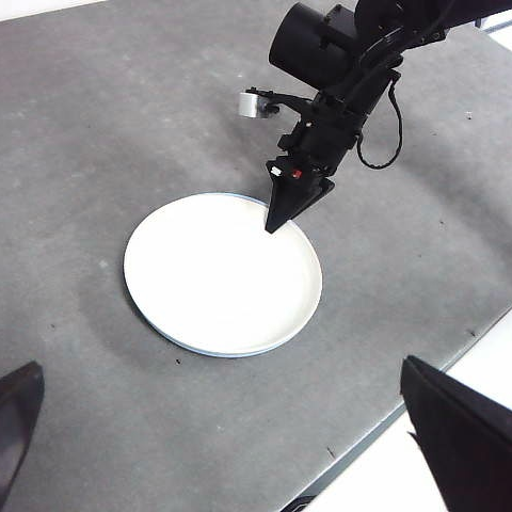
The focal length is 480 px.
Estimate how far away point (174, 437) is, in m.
0.416
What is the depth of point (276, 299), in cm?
50.6
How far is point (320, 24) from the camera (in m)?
0.433
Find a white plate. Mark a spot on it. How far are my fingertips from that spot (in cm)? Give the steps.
Where the fingertips would meet: pixel (228, 372), depth ≈ 12.3 cm
White plate: pixel (229, 288), depth ≈ 51.2 cm
Forward = object depth − fingertip depth = 51.2 − 12.3 = 38.9 cm
Right of the fingertips ≈ 0.4 cm
Down from the fingertips ≈ 0.5 cm
Total distance = √(forward² + right² + down²) = √(38.9² + 0.4² + 0.5²) = 38.9 cm
